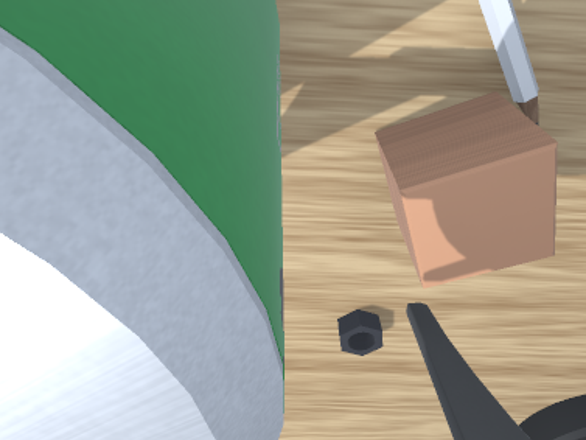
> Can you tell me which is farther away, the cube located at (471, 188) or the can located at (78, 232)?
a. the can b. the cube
b. the cube
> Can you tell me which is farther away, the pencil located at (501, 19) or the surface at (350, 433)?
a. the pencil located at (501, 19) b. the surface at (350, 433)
b. the surface at (350, 433)
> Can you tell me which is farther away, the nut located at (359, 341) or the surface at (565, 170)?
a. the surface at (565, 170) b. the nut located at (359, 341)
b. the nut located at (359, 341)
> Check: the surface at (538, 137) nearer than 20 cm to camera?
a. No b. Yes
b. Yes
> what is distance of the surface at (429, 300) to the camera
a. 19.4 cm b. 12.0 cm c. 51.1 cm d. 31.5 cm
a. 19.4 cm
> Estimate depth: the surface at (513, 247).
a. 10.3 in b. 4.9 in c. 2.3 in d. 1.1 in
b. 4.9 in
